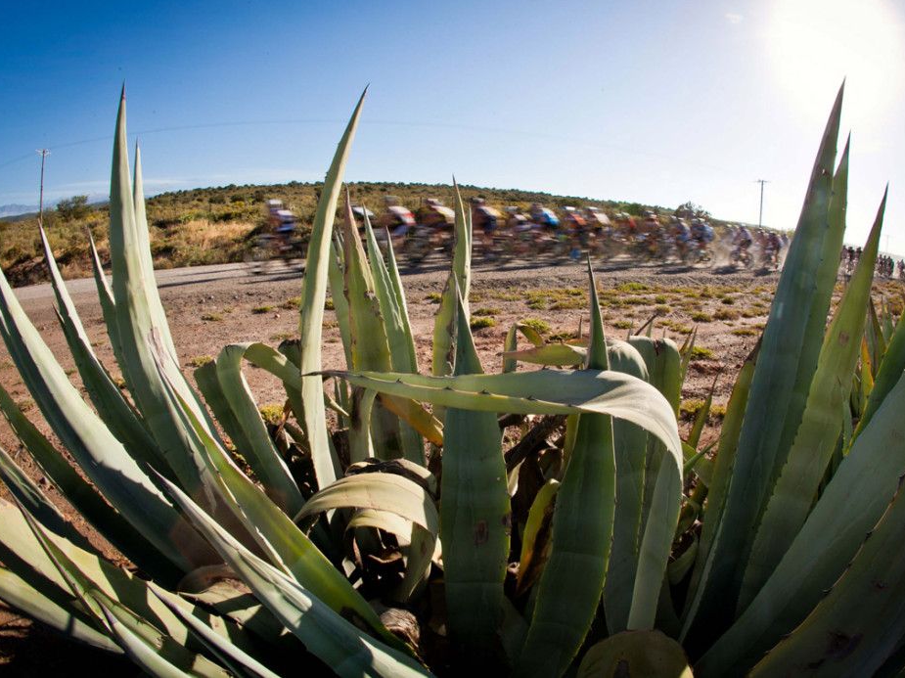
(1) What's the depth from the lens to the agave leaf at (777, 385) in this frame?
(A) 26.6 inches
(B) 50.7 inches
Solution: (B)
